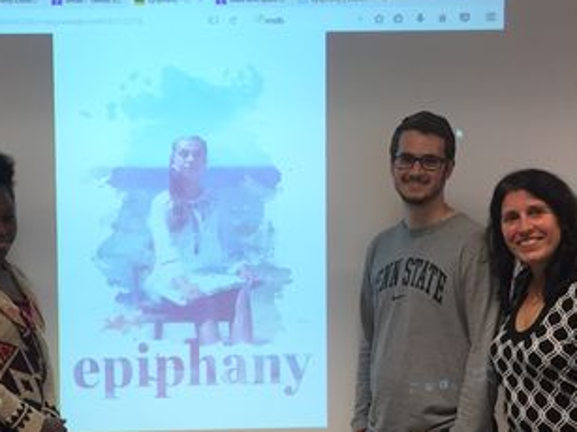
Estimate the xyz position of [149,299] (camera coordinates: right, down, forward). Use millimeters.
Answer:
(-400, 240, 2905)

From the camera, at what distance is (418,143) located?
270 centimetres

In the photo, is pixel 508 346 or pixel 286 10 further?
pixel 286 10

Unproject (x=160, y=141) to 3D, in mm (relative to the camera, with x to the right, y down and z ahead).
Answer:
(-368, -211, 2937)

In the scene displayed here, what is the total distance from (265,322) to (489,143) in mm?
832

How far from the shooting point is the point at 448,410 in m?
2.63

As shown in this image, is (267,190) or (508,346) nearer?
(508,346)

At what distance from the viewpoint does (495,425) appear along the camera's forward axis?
2.61 m

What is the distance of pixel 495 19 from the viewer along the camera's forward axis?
3.09m

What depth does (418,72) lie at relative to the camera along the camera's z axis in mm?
3055

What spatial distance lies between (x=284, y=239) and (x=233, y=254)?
15 cm

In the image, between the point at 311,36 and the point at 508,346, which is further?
the point at 311,36

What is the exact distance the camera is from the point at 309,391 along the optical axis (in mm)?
2970

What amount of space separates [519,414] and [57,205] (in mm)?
1386

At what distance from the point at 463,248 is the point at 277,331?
0.61 meters

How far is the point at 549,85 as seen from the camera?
311cm

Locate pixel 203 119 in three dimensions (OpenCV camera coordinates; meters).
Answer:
(-0.24, -0.27, 2.96)

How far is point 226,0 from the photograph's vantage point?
2.98 metres

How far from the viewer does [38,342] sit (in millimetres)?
2705

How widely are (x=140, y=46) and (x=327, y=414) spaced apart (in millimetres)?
1193

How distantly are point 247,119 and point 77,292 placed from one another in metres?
0.69
